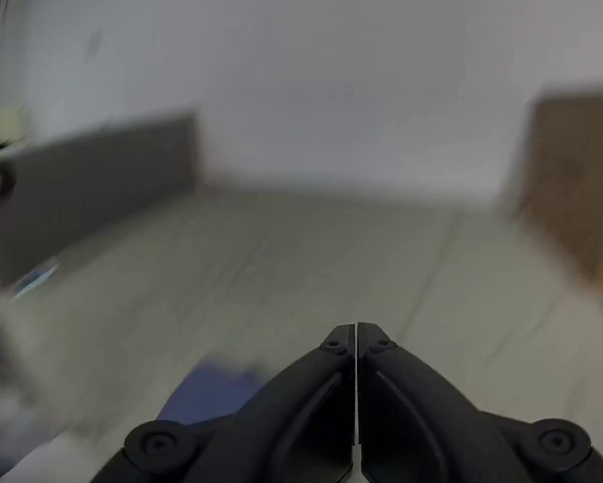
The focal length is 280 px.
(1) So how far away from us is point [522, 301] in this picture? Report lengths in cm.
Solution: 45.8
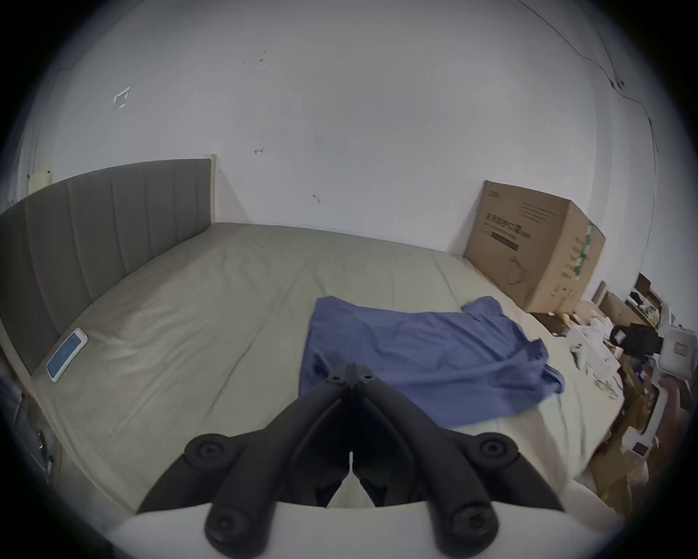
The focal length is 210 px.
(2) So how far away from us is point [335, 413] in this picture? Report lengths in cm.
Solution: 7.5
